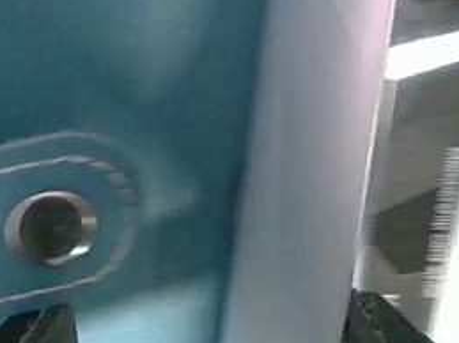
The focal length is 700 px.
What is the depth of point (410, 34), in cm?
10.4
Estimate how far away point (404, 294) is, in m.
0.120
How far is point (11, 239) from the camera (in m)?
0.094
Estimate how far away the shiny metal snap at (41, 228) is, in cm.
9.3
